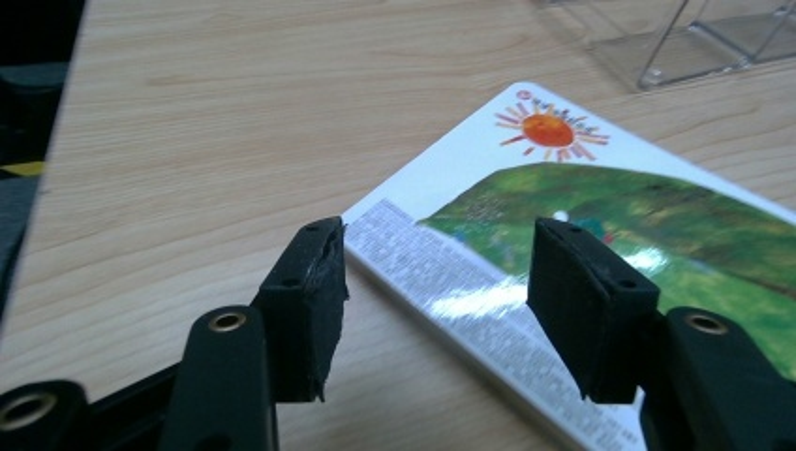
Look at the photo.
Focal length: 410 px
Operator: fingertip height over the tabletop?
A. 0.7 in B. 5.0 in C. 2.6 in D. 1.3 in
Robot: D
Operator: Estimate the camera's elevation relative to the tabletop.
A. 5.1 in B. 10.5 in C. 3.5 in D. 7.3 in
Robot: A
